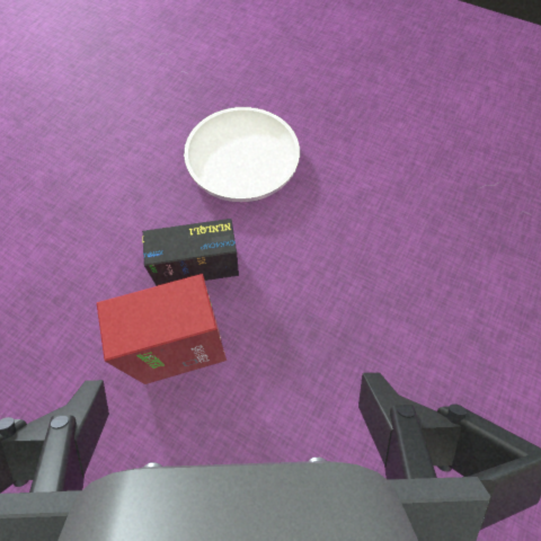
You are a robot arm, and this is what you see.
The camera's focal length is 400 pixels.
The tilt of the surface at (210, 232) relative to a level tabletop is 0°.
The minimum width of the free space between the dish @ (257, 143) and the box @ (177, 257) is 31 mm.
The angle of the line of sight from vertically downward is 24°.
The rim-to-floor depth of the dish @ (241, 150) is 11 mm.
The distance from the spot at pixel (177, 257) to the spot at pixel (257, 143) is 133 mm.
